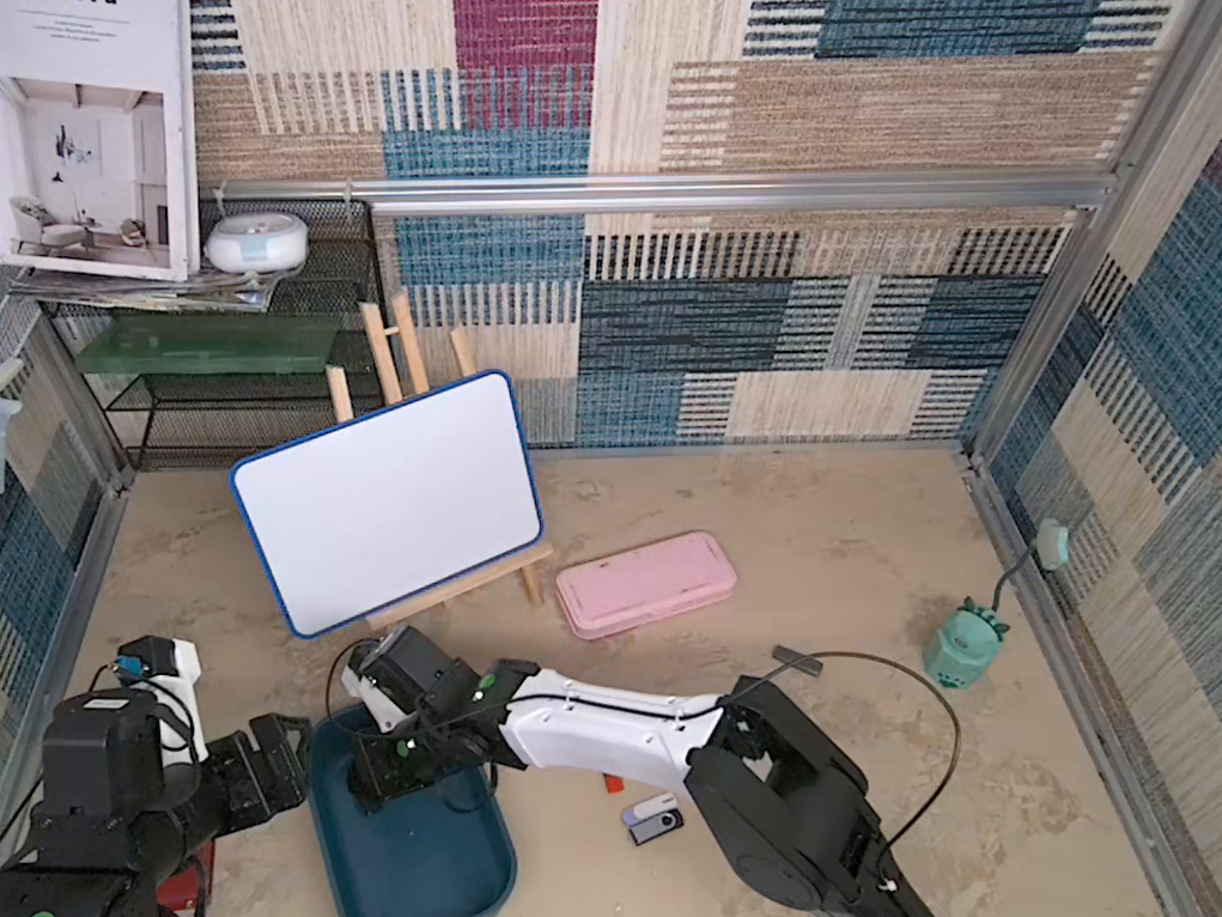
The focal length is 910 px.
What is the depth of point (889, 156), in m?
0.954
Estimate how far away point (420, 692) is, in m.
0.760
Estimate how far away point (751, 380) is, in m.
1.197
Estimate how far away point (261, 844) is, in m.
0.898
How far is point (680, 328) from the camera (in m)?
1.127
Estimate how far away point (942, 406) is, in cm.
122.5
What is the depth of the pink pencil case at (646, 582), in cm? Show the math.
Actual size ≈ 21.4 cm
Endpoints: (561, 607), (730, 558)
Apparent size = sqrt((730 - 561)^2 + (607 - 558)^2) = 176 px
Depth = focal length * actual size / apparent size = 910 * 21.4 / 176 = 110.6 cm
